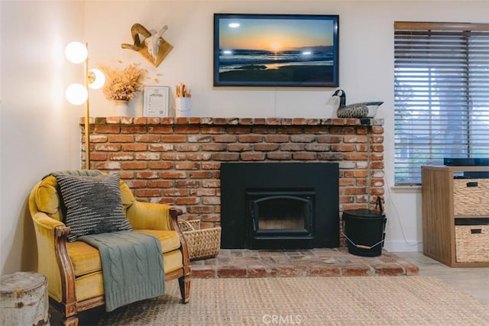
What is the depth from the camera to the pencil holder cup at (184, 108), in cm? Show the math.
Edge pixels: (183, 97), (183, 117)
True size parallel to the image plane ≈ 18.7 cm
Size in pixels = 117 - 97 = 20 px
Focal length ≈ 340 px
Depth = focal length · true size / size in pixels = 340 · 18.7 / 20 = 317.9 cm
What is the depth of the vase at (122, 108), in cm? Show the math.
Edge pixels: (121, 100), (121, 116)
True size parallel to the image plane ≈ 15.3 cm
Size in pixels = 116 - 100 = 16 px
Depth = focal length · true size / size in pixels = 340 · 15.3 / 16 = 325.1 cm
